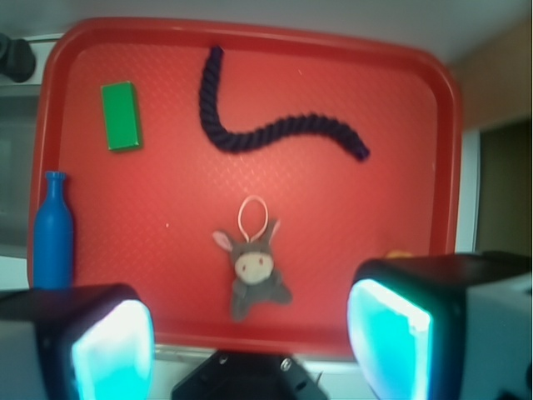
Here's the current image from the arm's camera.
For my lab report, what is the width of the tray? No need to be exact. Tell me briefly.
Probably around 406 mm.
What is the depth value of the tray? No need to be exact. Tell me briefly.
It's roughly 256 mm from the lens.
